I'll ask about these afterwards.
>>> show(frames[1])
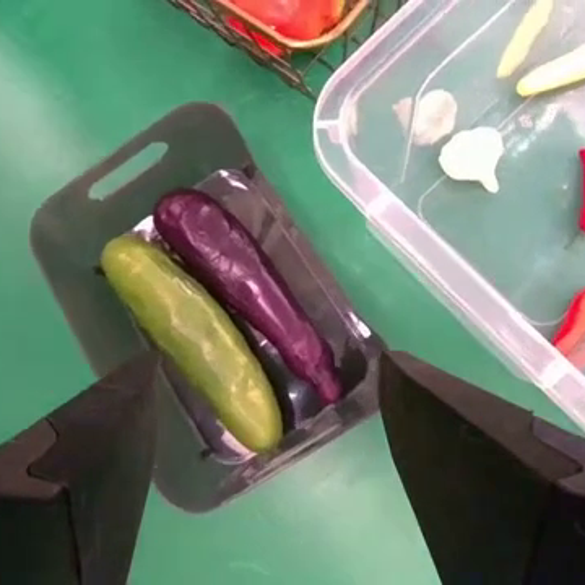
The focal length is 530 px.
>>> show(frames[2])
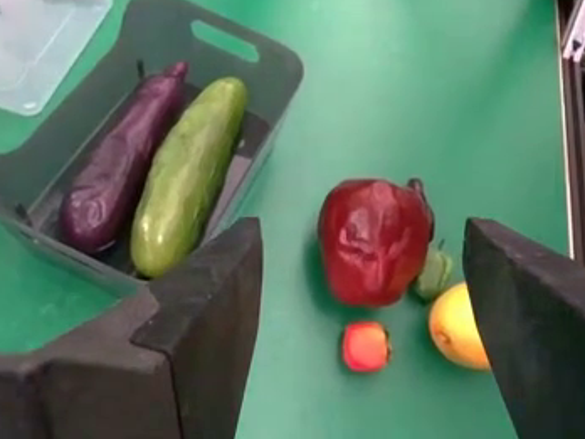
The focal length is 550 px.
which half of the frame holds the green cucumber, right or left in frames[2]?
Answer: left
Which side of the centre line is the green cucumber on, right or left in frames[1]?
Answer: left
